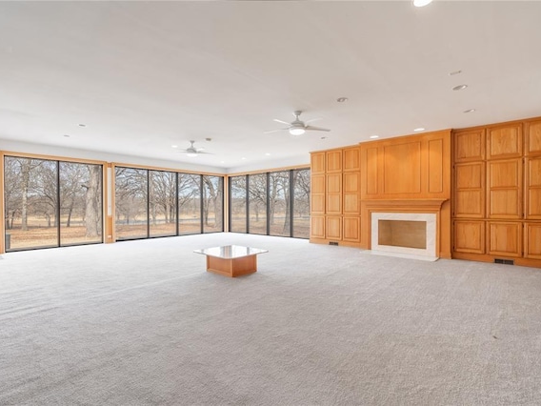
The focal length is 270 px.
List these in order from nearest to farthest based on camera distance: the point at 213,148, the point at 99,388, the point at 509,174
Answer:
the point at 99,388, the point at 509,174, the point at 213,148

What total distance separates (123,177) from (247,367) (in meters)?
9.85

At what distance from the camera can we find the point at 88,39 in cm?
266

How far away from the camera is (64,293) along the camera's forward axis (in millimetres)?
3753

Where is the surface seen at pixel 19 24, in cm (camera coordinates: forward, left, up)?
(240, 229, 163)

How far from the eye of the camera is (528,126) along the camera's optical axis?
18.5 feet

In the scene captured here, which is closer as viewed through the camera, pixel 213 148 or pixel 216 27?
pixel 216 27

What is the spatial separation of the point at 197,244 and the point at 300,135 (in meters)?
4.58

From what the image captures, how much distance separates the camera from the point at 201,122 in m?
5.55

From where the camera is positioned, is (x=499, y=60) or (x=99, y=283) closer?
(x=499, y=60)

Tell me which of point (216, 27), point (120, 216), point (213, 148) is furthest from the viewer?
point (120, 216)

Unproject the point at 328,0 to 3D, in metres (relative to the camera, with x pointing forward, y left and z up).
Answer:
(2.25, -0.47, 1.66)

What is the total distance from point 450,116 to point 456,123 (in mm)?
644

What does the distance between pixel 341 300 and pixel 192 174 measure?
31.0 ft

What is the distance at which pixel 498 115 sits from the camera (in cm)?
542

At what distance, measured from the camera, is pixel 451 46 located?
9.76 ft

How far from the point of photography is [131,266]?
5.42 metres

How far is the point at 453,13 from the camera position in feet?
8.12

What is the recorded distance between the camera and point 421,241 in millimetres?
7042

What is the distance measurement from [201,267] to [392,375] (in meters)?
4.01

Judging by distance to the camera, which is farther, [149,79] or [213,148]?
[213,148]

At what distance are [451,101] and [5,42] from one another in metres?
6.00

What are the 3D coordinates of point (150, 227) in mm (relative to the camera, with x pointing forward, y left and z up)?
(10966, 4915, -995)
